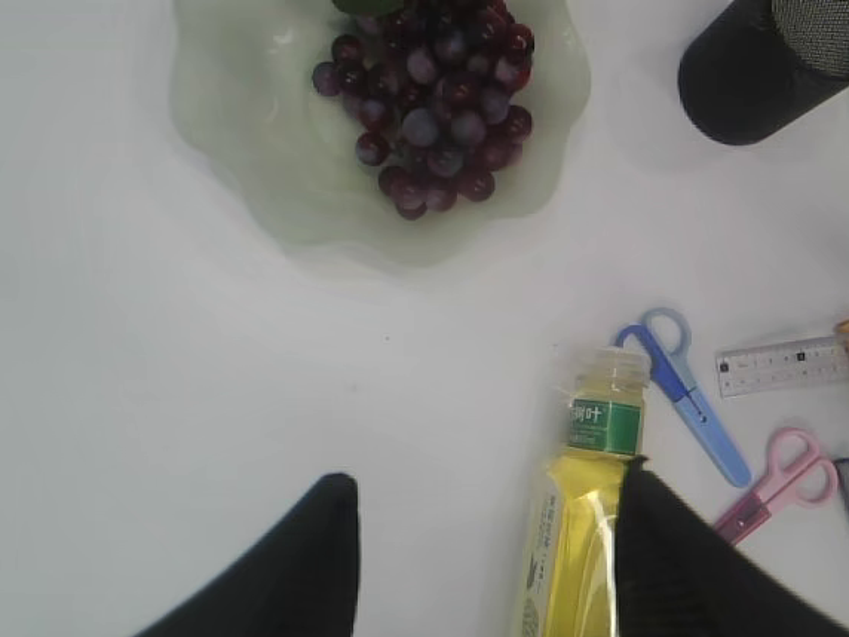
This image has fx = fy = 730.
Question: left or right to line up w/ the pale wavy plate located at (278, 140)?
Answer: Left.

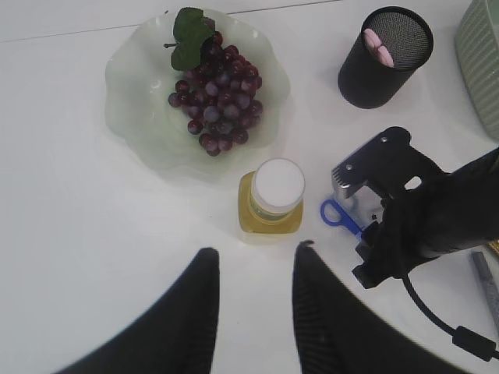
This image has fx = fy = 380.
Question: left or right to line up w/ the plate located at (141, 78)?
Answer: Left.

